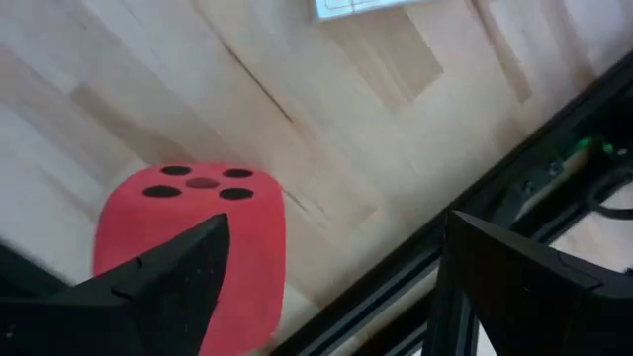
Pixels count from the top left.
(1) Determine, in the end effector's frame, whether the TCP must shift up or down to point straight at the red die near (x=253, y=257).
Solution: Down
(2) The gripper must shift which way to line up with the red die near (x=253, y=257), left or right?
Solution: Left
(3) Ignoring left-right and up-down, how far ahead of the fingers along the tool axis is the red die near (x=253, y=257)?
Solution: 0.02 metres
